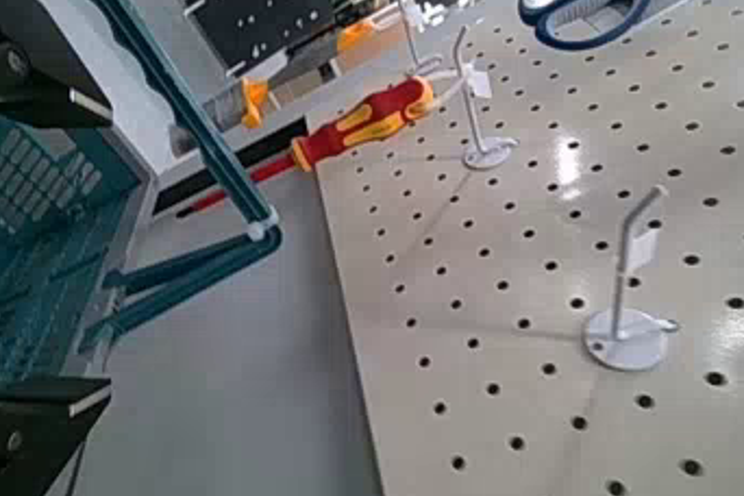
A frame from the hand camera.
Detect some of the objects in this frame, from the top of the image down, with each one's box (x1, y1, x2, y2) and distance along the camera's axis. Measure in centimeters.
white metal hook: [452, 26, 518, 170], 35.0 cm
orange handled tool: [178, 76, 433, 218], 30.3 cm
white metal hook: [583, 185, 679, 370], 22.3 cm

